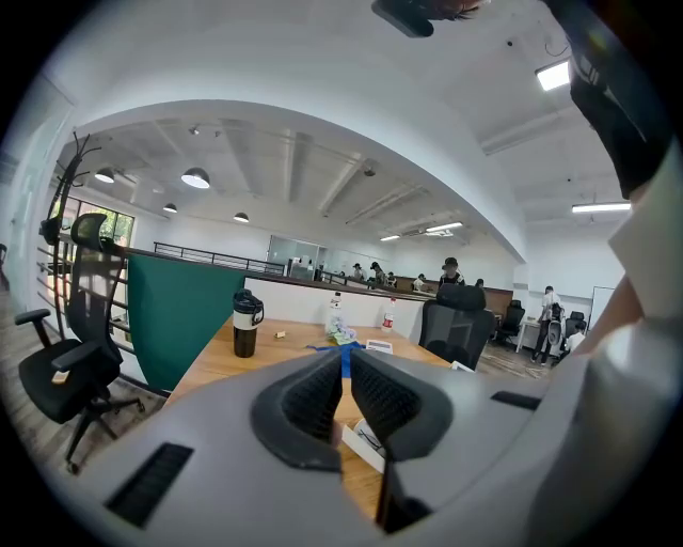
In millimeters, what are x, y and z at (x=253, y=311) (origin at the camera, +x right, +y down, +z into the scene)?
(-258, 113, 426)

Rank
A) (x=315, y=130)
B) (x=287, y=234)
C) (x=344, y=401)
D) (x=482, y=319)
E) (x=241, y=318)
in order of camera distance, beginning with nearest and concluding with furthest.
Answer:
(x=344, y=401)
(x=241, y=318)
(x=482, y=319)
(x=315, y=130)
(x=287, y=234)

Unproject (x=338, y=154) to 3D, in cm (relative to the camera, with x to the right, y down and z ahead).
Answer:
(-7.1, -230.2, 271.5)

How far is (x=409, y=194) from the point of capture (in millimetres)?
3518

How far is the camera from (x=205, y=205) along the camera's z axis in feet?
13.67

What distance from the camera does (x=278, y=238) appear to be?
5111mm

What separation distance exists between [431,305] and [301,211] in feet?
16.92

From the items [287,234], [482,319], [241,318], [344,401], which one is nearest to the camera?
[344,401]

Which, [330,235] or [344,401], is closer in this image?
[344,401]

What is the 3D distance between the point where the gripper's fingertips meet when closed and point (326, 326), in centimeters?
69.7

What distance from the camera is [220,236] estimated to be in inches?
178.87

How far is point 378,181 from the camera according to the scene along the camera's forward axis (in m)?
3.38

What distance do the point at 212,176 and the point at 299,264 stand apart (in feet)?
12.76

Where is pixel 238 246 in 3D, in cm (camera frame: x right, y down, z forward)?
(-346.2, -88.1, 478.4)

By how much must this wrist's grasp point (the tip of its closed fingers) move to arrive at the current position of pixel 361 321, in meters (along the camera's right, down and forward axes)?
(0.111, 0.254, 0.881)

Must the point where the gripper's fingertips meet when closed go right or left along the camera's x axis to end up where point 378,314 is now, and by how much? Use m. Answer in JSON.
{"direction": "right", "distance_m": 0.227}

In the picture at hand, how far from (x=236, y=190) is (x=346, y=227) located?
392.1 cm

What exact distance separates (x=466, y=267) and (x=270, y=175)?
6.02 metres

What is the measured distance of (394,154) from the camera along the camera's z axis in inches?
43.27

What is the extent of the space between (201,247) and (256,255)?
1979 mm

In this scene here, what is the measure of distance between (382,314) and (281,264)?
4832 mm

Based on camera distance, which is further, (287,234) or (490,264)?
(287,234)

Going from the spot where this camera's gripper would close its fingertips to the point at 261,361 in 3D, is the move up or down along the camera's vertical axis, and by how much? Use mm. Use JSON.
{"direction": "down", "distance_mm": 228}

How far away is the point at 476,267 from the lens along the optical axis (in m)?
3.76

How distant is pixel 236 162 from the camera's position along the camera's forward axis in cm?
306.7

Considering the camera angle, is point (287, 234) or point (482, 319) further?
point (287, 234)

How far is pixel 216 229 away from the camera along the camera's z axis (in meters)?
4.47
